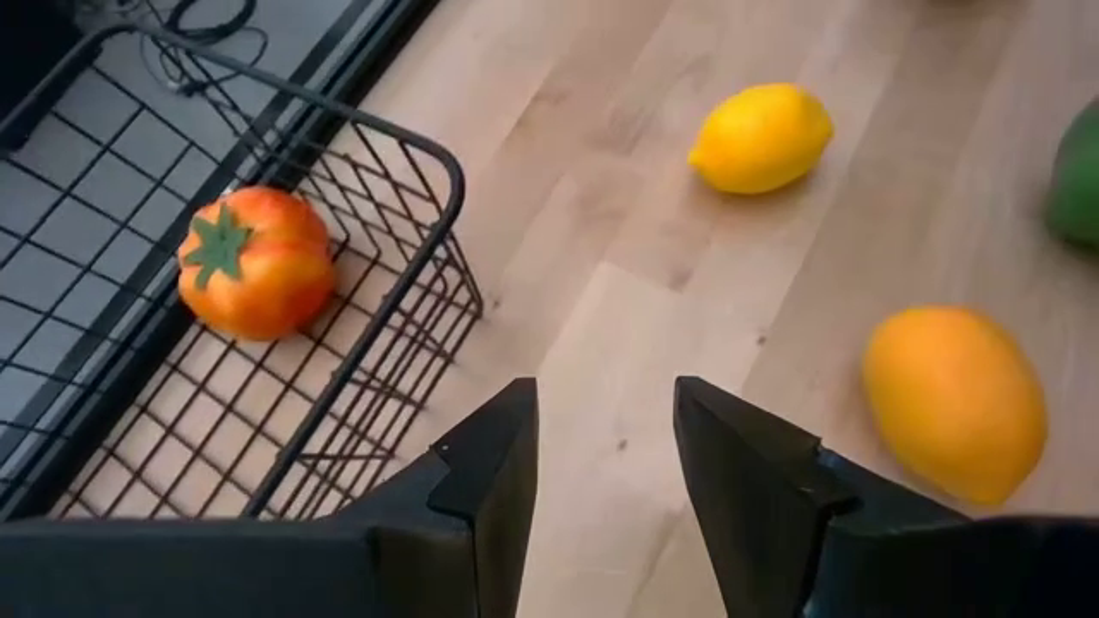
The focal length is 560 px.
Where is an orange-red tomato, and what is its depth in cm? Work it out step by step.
Location: (258, 272)
Opposite edges: (252, 187), (260, 338)
Size in the image = sqrt((260 - 252)^2 + (338 - 187)^2) = 151 px
Real size ≈ 7.8 cm
Distance = focal length * real size / size in the image = 560 * 7.8 / 151 = 28.9 cm
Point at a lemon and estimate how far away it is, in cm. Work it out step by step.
Location: (765, 136)
Opposite edges: (701, 172), (822, 106)
Size in the image = sqrt((822 - 701)^2 + (172 - 106)^2) = 138 px
Real size ≈ 6.5 cm
Distance = focal length * real size / size in the image = 560 * 6.5 / 138 = 26.4 cm
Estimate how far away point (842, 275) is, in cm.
27.6
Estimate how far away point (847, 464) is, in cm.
7.0
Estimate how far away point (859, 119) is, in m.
0.304
